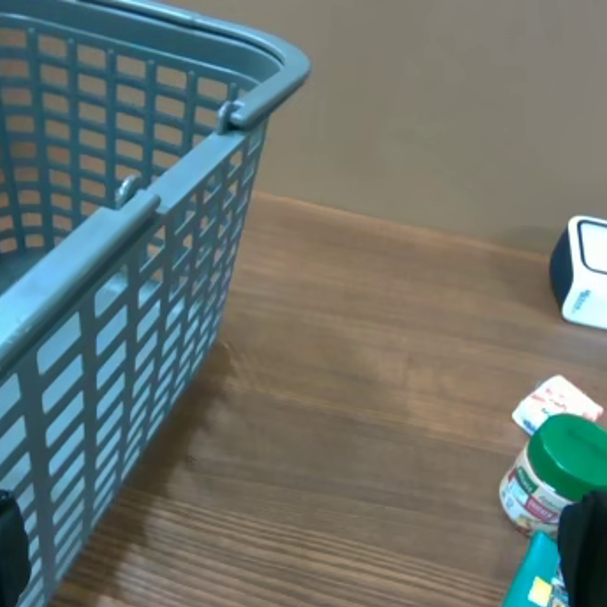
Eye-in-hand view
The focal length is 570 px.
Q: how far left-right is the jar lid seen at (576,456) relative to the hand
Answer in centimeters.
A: right by 20.1 cm
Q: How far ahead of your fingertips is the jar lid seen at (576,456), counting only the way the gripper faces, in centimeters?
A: 25.9 cm
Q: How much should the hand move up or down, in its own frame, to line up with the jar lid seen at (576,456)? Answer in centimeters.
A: down by 20.2 cm
